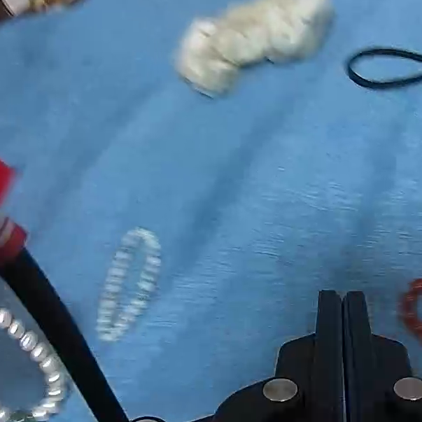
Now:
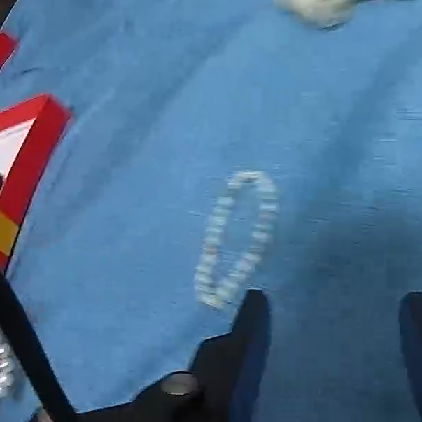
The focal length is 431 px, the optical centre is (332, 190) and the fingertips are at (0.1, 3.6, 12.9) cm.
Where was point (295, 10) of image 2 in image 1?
[191, 79]
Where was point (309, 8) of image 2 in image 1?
[201, 77]
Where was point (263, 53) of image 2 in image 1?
[163, 122]
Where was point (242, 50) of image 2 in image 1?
[147, 119]
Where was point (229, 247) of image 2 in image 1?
[123, 294]
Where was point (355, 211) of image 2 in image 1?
[219, 265]
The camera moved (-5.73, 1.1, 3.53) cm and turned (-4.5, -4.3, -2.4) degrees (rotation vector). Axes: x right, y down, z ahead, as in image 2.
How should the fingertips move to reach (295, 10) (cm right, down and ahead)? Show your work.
Match in image 1: (191, 79)
Lens distortion: too large to triangulate
Estimated depth ≈ 29.2 cm
Right of the camera ≈ -2.7 cm
Down from the camera ≈ -13.1 cm
Offset = (right, down, depth) - fingertips = (-2.7, -13.1, 29.2) - (0.1, 3.6, 12.9) = (-2.8, -16.7, 16.3) cm
Between the fingers? no
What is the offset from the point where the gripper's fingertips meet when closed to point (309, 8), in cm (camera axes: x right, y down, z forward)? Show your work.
Match in image 1: (201, 77)
Lens distortion: too large to triangulate
Estimated depth ≈ 28.3 cm
Right of the camera ≈ -1.6 cm
Down from the camera ≈ -12.8 cm
Offset = (right, down, depth) - fingertips = (-1.6, -12.8, 28.3) - (0.1, 3.6, 12.9) = (-1.7, -16.4, 15.4) cm
Between the fingers? no
